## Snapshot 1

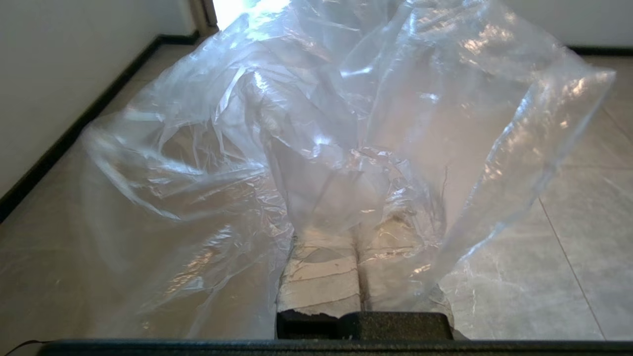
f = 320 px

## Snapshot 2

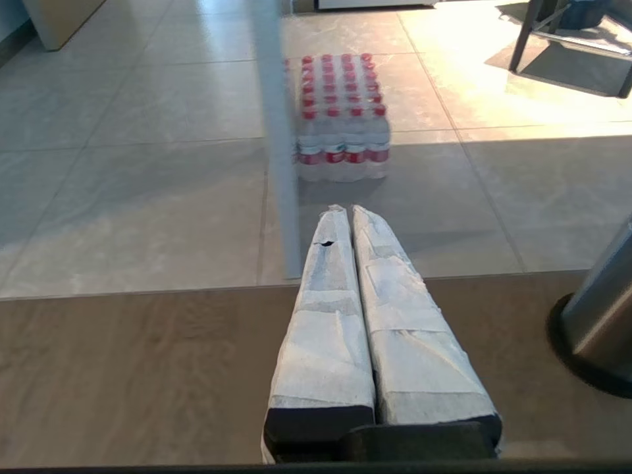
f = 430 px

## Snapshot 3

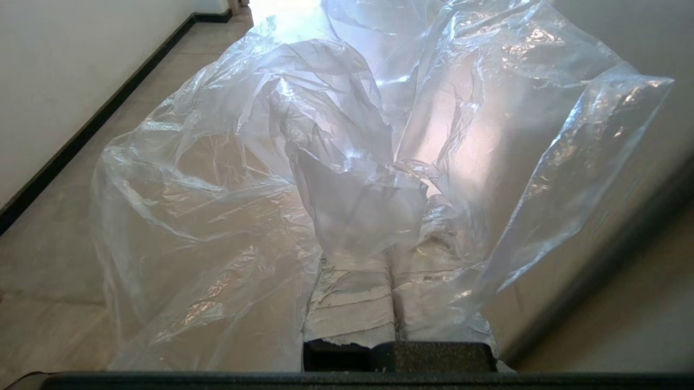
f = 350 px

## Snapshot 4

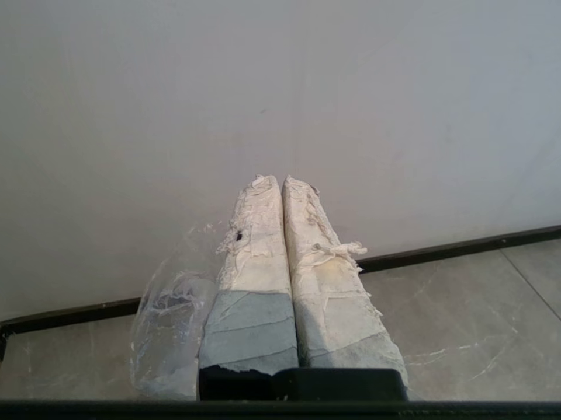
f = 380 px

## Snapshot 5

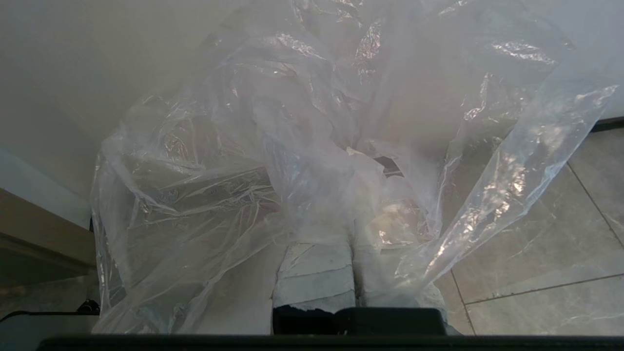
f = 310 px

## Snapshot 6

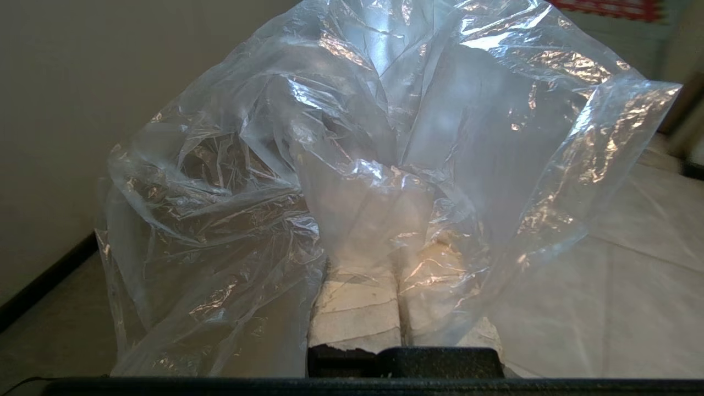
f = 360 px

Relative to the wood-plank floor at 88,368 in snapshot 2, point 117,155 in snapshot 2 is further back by 508 mm.
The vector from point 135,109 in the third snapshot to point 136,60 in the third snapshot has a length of 259 mm.
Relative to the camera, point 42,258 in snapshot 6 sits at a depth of 798 mm.
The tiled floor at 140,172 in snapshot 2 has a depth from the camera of 1258 mm.
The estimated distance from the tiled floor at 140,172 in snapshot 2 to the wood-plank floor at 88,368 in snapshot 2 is 632 mm.
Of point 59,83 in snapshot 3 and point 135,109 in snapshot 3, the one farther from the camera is point 135,109 in snapshot 3.
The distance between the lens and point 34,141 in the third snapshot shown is 1013 mm.
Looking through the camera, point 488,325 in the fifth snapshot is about 626 mm away.
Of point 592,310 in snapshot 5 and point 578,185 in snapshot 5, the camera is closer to point 592,310 in snapshot 5.
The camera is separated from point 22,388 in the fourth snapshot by 680 mm.
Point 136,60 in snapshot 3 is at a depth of 1422 mm.
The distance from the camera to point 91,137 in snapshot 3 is 1203 mm.
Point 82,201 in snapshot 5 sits 723 mm from the camera.
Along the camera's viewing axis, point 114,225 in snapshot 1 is 882 mm out.
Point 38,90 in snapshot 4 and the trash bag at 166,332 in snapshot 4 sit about 385 mm from each other.
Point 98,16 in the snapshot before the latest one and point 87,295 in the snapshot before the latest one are 589 mm apart.
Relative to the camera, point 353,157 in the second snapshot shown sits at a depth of 1156 mm.
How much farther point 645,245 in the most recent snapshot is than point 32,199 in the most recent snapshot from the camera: 121 mm.
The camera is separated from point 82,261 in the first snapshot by 810 mm.
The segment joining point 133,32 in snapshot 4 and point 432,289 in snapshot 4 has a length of 796 mm.
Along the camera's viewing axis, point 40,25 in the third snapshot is 1020 mm out.
